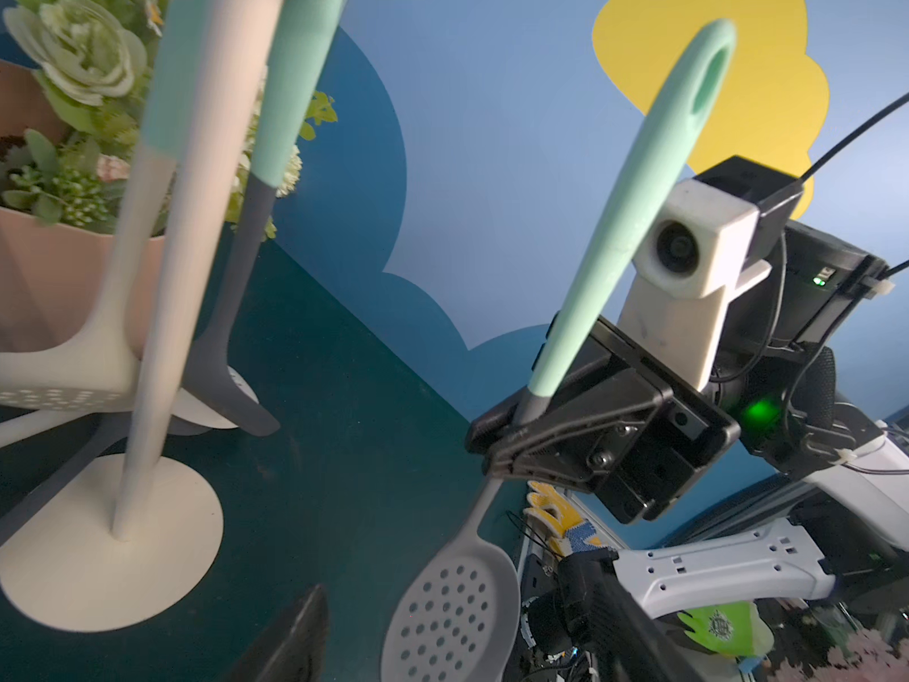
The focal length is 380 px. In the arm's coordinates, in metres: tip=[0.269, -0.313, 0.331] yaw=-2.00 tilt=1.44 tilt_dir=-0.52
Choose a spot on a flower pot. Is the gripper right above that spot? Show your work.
Flower pot: at (10, 273)
Where the gripper would land: below the picture
Offset right in the picture ≈ -0.243 m
Offset up in the picture ≈ 0.195 m
Picture right, in the arm's axes = (cos(yaw), sin(yaw)) = (cos(-2.00), sin(-2.00)) = (-0.416, -0.909)
Picture up, in the arm's axes = (-sin(yaw), cos(yaw)) = (0.909, -0.416)
Move = offset right × picture right + offset up × picture up = -0.243 × (-0.416, -0.909) + 0.195 × (0.909, -0.416) = (0.278, 0.140) m
Goal = tip + move = (0.269, -0.313) + (0.278, 0.140) = (0.547, -0.173) m
Length of the move = √(0.278² + 0.140²) = 0.311 m
Lined up (within 0.02 m)? 0.311 ≥ 0.02, so no
